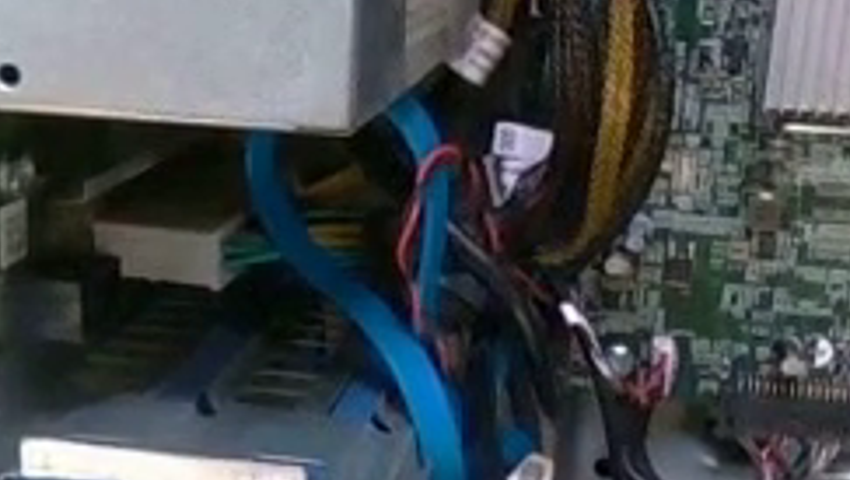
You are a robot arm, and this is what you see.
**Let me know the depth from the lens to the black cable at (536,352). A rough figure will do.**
10 inches

